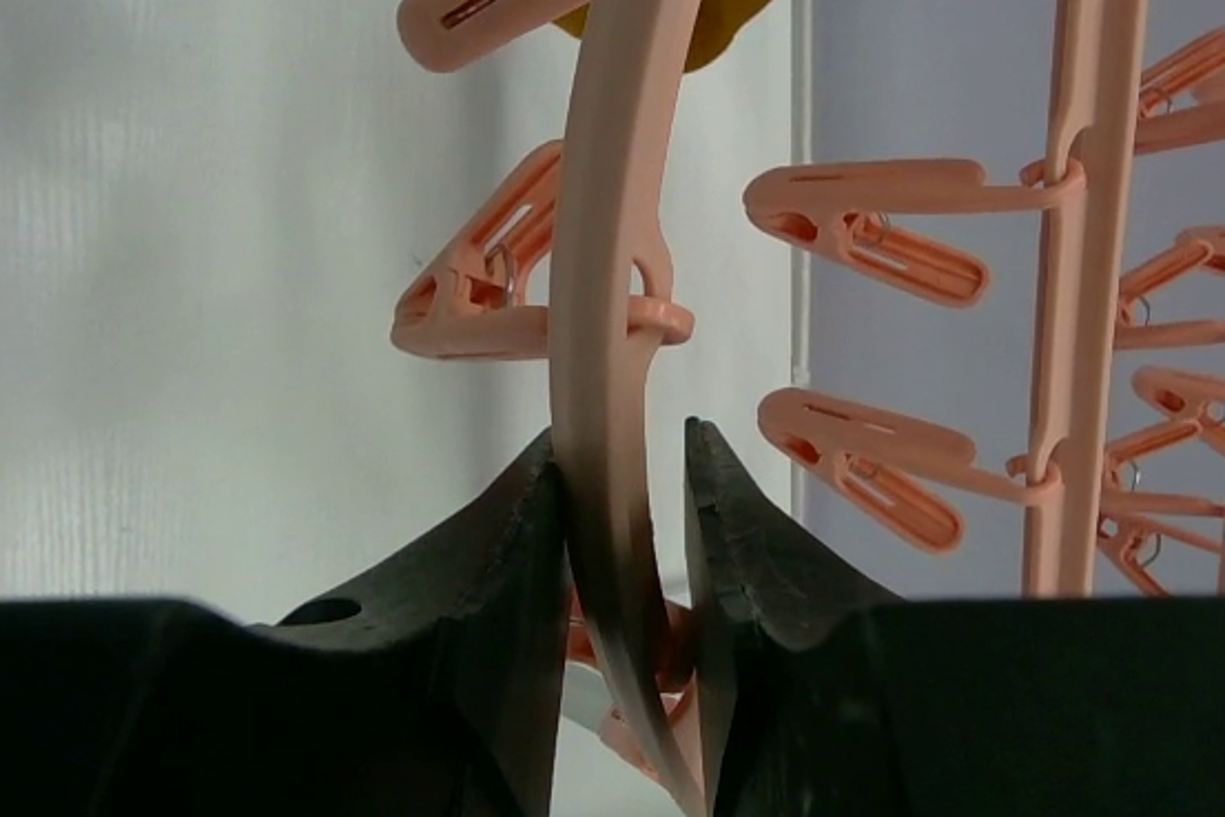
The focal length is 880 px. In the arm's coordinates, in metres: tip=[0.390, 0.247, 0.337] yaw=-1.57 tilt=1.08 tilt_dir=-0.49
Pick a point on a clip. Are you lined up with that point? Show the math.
Clip: pixel (827, 209)
Spot straight below the gripper: (185, 386)
Gap right in the picture ≈ 0.052 m
Gap up in the picture ≈ 0.044 m
Picture right, in the arm's axes = (cos(yaw), sin(yaw)) = (cos(-1.57), sin(-1.57)) = (0.001, -1.000)
Picture up, in the arm's axes = (-sin(yaw), cos(yaw)) = (1.000, 0.001)
Move = gap right × picture right + gap up × picture up = 0.052 × (0.001, -1.000) + 0.044 × (1.000, 0.001) = (0.044, -0.052) m
Target = tip + move = (0.390, 0.247) + (0.044, -0.052) = (0.434, 0.195) m
Length of the move = √(0.044² + (-0.052)²) = 0.068 m
Lined up (within 0.02 m)? 0.068 ≥ 0.02, so no
